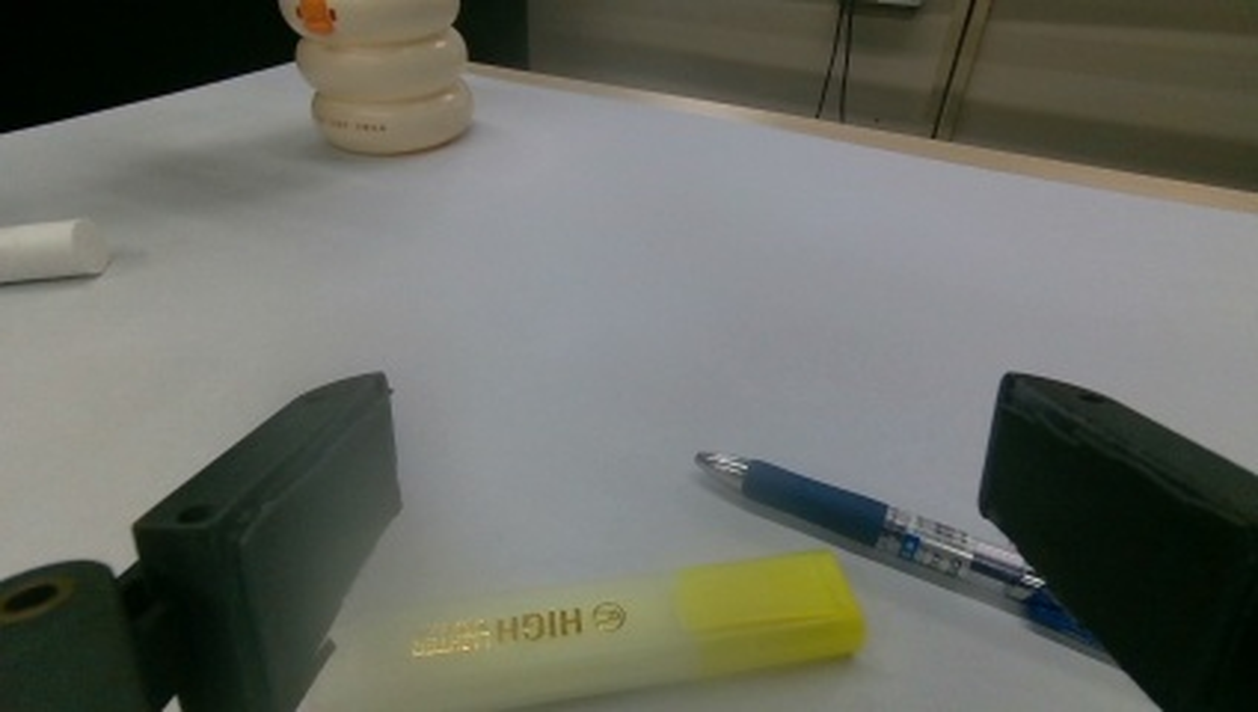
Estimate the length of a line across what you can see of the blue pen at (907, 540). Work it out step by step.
Actual size ~ 1.2 cm
Opposite edges: (899, 560), (918, 516)
Size in the image = sqrt((918 - 899)**2 + (560 - 516)**2) = 48 px
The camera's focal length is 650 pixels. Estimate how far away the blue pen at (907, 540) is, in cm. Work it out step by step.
Depth = focal length * actual size / size in the image = 650 * 1.2 / 48 = 16.2 cm
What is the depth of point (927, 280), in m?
0.283
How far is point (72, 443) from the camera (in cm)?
20.7
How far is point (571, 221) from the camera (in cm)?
33.0
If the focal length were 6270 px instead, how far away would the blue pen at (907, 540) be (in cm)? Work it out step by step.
Depth = focal length * actual size / size in the image = 6270 * 1.2 / 48 = 156.8 cm
